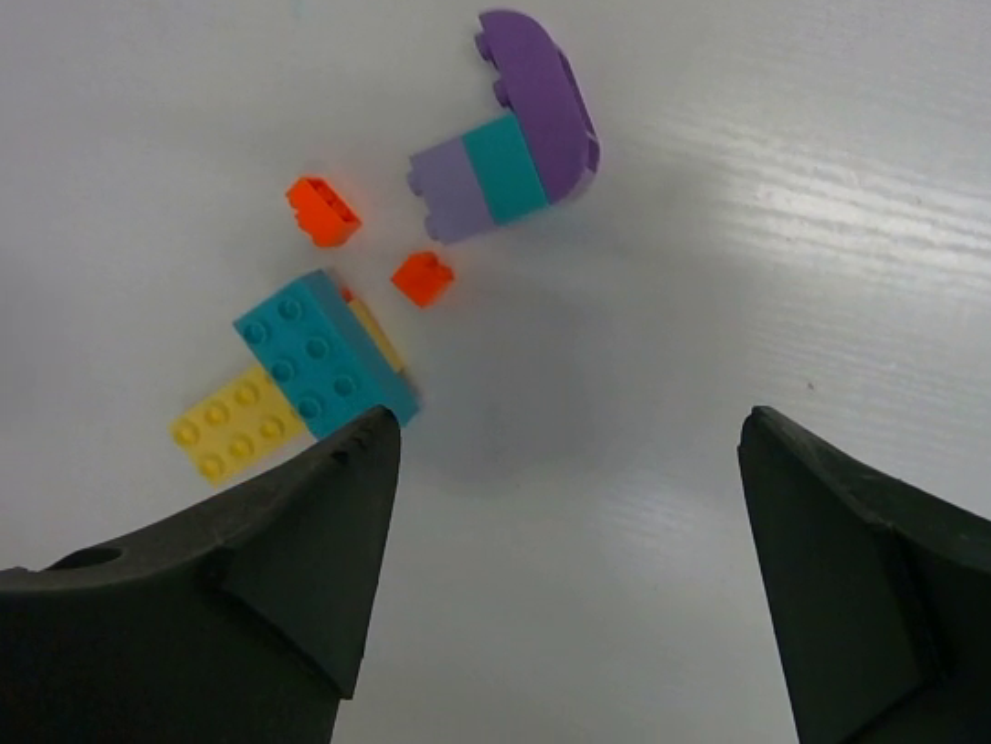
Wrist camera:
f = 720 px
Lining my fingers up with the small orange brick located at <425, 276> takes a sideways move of 5.1 cm left.
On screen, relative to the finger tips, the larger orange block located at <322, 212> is higher.
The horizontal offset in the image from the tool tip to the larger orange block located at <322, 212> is 8.8 cm left.
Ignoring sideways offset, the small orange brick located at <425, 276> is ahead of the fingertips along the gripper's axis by 9.7 cm.
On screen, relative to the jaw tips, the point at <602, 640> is lower.
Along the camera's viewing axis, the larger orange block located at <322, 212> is 25.5 cm out.
